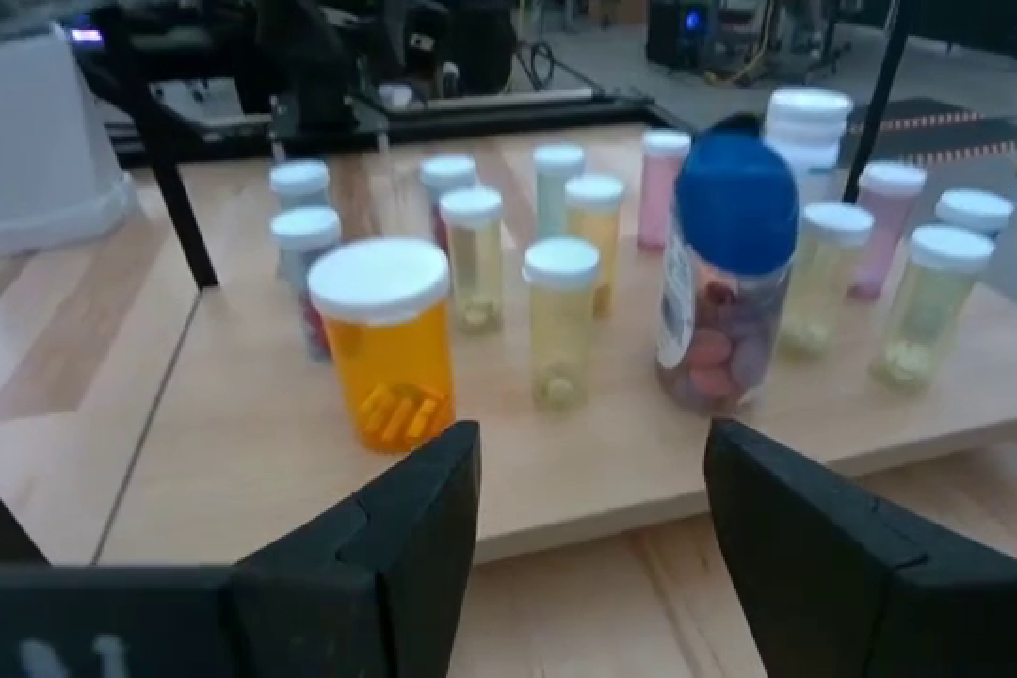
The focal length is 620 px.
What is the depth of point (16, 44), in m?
0.41
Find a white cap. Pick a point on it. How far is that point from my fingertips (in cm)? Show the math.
Where the fingertips would meet: pixel (597, 446), depth ≈ 10.9 cm
White cap: pixel (377, 281), depth ≈ 19.7 cm
Ahead = object depth - fingertip depth = 19.7 - 10.9 = 8.8 cm
Right of the fingertips ≈ -6.2 cm
Down from the fingertips ≈ -3.8 cm
Distance = sqrt(ahead^2 + right^2 + down^2) = sqrt(8.8^2 + (-6.2)^2 + (-3.8)^2) = 11.4 cm
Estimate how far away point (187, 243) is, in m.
0.32
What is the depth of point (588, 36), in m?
5.72
